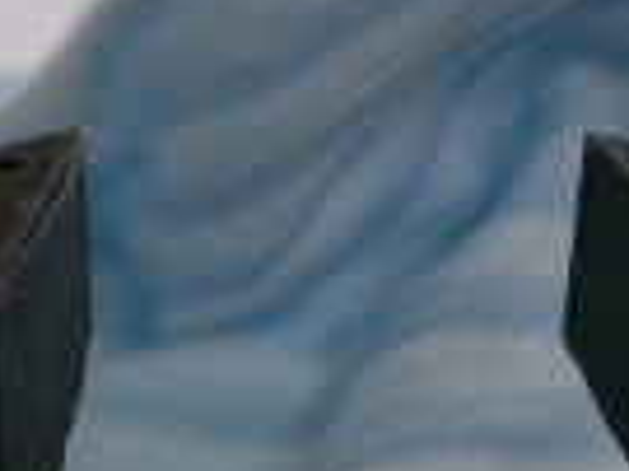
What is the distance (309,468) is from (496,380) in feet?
0.132

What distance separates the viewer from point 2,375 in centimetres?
7.4

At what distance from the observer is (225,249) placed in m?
0.217

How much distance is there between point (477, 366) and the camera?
204 millimetres

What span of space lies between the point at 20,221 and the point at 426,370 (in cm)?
13.3

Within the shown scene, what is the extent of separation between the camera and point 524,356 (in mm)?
207

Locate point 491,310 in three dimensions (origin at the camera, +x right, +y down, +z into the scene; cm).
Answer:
(3.6, 1.5, 21.6)

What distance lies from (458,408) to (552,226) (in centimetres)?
5.7

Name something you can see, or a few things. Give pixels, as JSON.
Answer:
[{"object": "cloth", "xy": [412, 25]}]

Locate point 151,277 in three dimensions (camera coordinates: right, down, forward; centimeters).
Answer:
(-3.5, 0.9, 21.2)

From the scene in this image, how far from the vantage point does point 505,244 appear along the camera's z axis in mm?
230

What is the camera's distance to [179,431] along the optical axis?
0.195 metres

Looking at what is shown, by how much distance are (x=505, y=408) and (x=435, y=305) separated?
0.028 metres

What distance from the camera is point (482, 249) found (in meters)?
0.228

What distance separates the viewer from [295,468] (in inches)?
7.61
